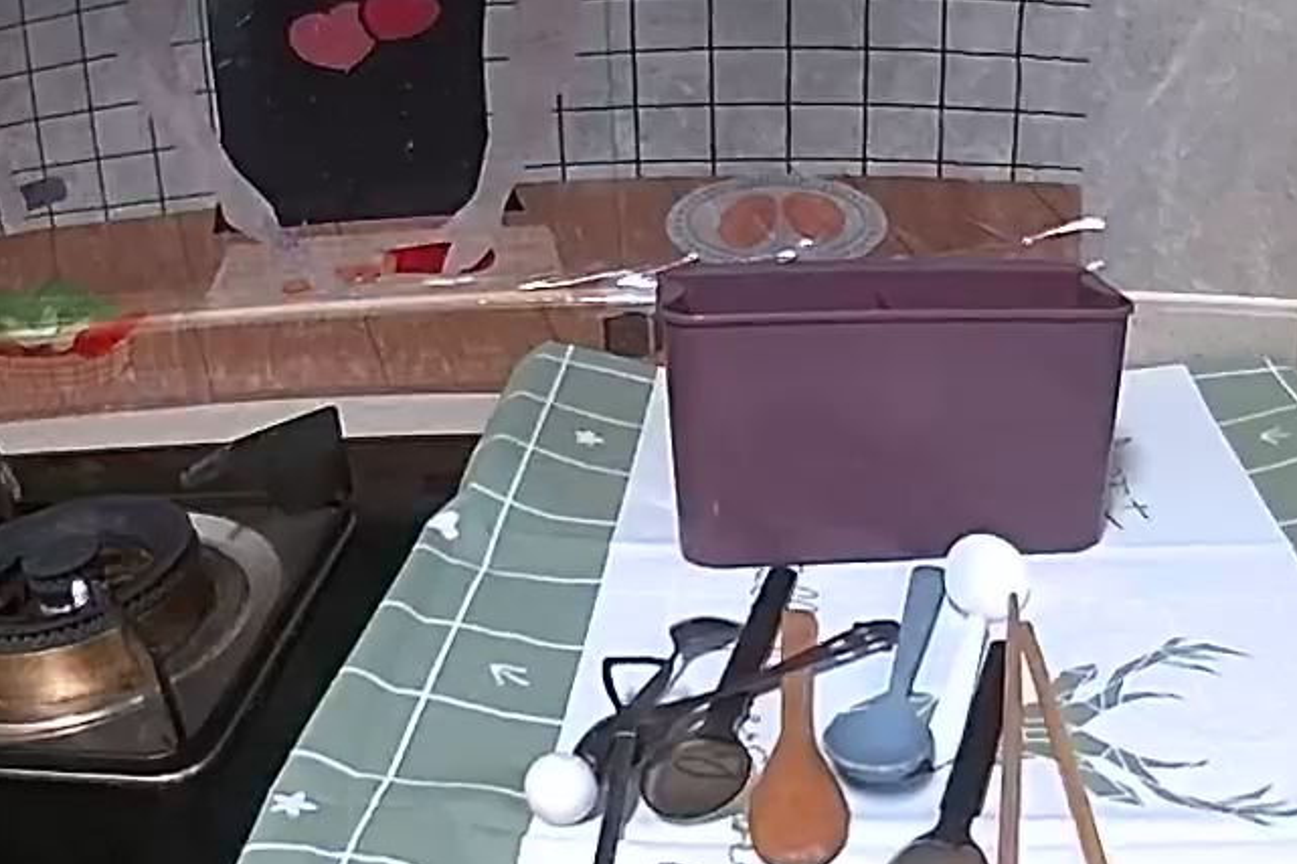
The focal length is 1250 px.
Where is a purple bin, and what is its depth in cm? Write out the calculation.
Location: (856, 413)
Endpoints: (669, 417), (1114, 404)
Apparent span = √((1114 - 669)² + (417 - 404)²) = 445 px
Real span ≈ 18.1 cm
Depth = focal length × real span / apparent span = 1250 × 18.1 / 445 = 50.8 cm
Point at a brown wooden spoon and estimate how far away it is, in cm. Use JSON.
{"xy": [800, 814], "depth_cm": 36.9}
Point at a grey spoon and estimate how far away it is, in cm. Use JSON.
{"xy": [879, 741], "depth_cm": 40.3}
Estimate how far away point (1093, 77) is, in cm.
60.5
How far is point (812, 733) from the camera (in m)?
0.41
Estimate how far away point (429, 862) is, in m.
0.35
